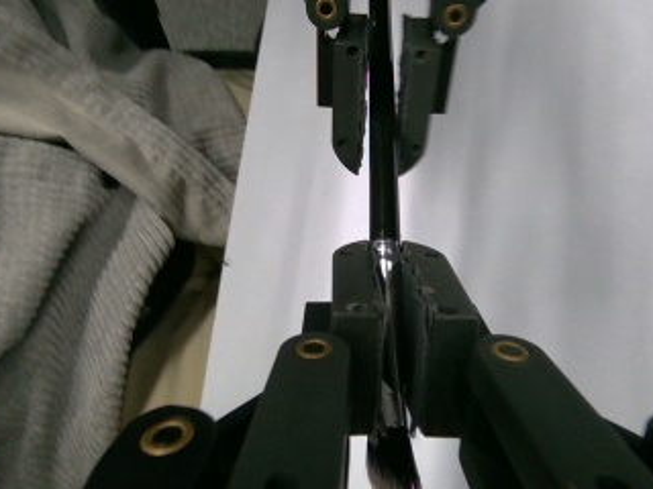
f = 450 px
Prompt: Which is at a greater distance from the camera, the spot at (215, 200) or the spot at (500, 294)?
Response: It's the spot at (215, 200).

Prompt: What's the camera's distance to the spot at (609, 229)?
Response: The depth is 7.7 inches.

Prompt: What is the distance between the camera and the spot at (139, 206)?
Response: I'd estimate 12.1 inches.

